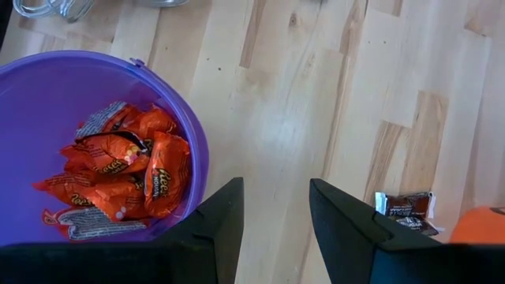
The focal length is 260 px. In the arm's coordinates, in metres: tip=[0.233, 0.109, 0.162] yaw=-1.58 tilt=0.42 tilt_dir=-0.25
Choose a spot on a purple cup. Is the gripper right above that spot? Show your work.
Purple cup: at (32, 87)
Going straight down, the gripper lands at: (248, 170)
Error right in the image ≈ -0.149 m
Error up in the image ≈ 0.060 m
Image right, in the arm's axes = (cos(yaw), sin(yaw)) = (cos(-1.58), sin(-1.58)) = (-0.009, -1.000)
Image up, in the arm's axes = (-sin(yaw), cos(yaw)) = (1.000, -0.009)
Move = error right × image right + error up × image up = -0.149 × (-0.009, -1.000) + 0.060 × (1.000, -0.009) = (0.061, 0.148) m
Goal = tip + move = (0.233, 0.109) + (0.061, 0.148) = (0.294, 0.257) m
Distance to move = √(0.061² + 0.148²) = 0.160 m
Lined up (within 0.02 m)? 0.160 ≥ 0.02, so no
